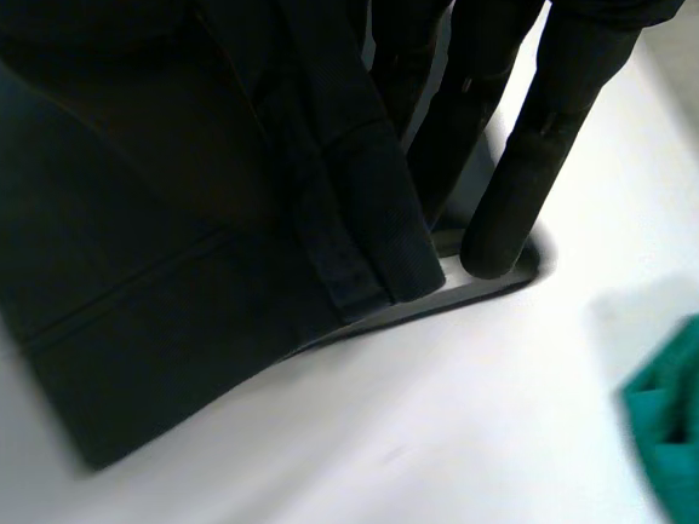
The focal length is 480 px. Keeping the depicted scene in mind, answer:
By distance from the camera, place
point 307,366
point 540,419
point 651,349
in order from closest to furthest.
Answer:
point 307,366
point 540,419
point 651,349

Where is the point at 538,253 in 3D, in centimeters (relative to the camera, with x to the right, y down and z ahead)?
(12.3, -0.5, 31.2)

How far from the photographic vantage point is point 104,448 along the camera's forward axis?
151 mm

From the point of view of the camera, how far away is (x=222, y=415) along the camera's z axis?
0.565 ft

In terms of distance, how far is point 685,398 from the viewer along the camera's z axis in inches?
11.30

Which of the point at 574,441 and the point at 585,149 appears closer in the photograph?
the point at 574,441

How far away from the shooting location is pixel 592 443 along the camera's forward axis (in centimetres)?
28.0

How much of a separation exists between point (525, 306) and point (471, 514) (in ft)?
0.405

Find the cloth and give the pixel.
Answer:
[357,219]

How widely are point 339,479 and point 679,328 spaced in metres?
0.337

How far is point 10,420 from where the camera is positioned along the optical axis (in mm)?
139

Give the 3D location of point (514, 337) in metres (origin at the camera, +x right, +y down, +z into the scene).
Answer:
(0.094, 0.043, 0.273)

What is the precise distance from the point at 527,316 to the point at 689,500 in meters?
0.133

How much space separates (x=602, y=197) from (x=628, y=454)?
199 millimetres

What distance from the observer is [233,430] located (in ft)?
0.567

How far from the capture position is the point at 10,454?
0.137 metres

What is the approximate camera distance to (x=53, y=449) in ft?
0.470

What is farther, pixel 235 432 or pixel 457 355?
pixel 457 355
